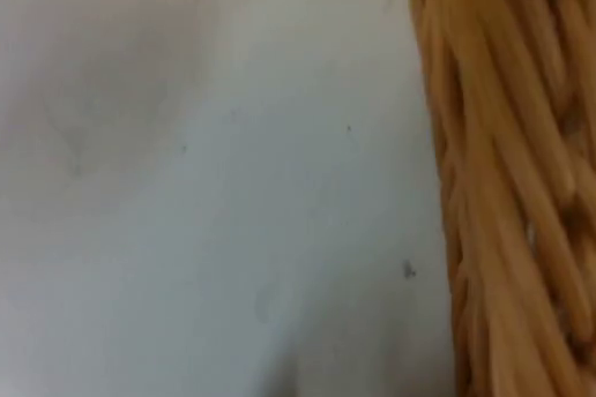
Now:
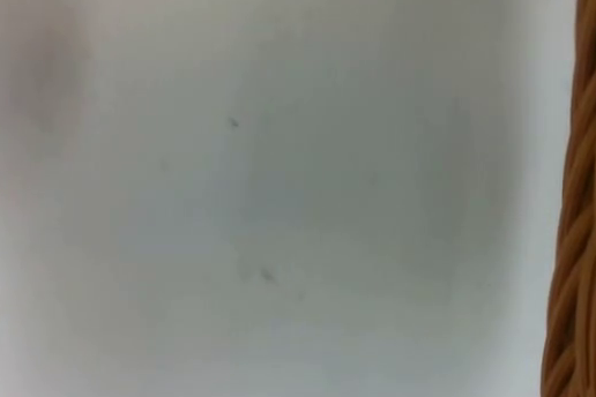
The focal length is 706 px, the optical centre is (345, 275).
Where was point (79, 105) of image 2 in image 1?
[152, 134]
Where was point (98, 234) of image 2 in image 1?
[87, 386]
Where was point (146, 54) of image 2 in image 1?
[311, 89]
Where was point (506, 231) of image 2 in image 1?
out of view
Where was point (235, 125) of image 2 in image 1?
[414, 264]
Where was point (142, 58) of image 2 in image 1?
[302, 93]
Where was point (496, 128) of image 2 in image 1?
out of view
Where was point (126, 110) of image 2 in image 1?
[236, 173]
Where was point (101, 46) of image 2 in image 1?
[237, 45]
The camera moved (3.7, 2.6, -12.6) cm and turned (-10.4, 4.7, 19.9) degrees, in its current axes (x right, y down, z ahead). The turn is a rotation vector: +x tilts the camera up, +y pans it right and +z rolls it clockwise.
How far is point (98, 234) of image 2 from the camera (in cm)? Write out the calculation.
Match in image 1: (87, 386)
Lens distortion: small
Without the rotation = (87, 386) rotated by (10.4, -4.7, -19.9) degrees = (59, 352)
Shift in y = 352 - 234 = 118 px
Pixels from centre = 352 - 275 = 77 px
Depth = (focal length · move down - pixels from centre · move ahead) / shift = (706 · 2.6 - 77 · (-12.6)) / 118 = (1835.6 - (-970.2)) / 118 = 2805.8 / 118 = 23.8 cm
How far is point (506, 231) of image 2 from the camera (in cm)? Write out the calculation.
Match in image 1: out of view, so can't triangulate
Depth ≈ 33.3 cm
